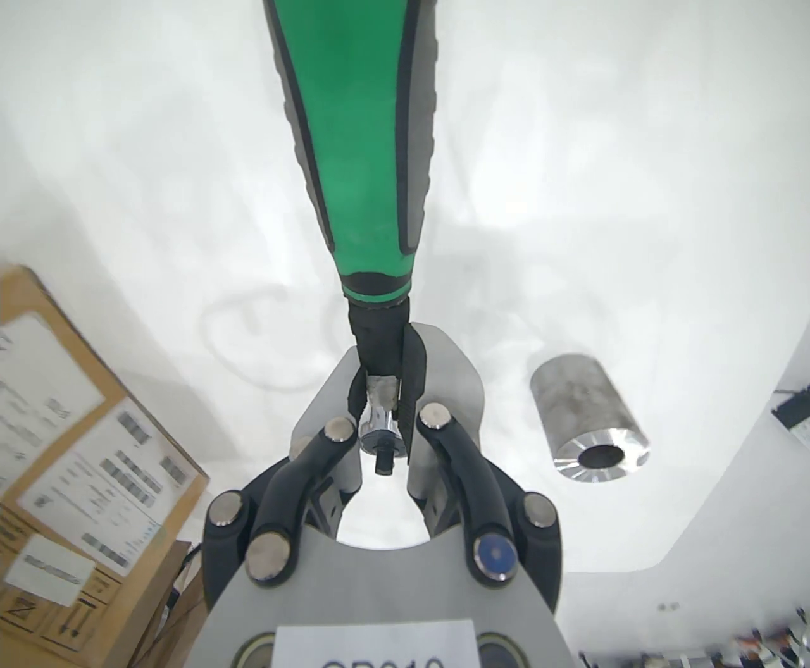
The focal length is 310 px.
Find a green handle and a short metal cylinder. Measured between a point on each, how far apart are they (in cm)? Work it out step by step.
Green handle: pixel (355, 66), depth ≈ 6.2 cm
Short metal cylinder: pixel (595, 439), depth ≈ 12.3 cm
Difference in the image plane ≈ 13.7 cm
Depth difference = 12.3 - 6.2 = 6.1 cm
Total distance = √(difference in the image plane² + depth difference²) = √(13.7² + 6.1²) = 15.0 cm
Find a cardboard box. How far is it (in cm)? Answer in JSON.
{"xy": [99, 490], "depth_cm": 20.6}
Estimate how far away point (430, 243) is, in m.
0.138
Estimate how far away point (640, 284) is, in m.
0.133
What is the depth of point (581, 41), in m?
0.091
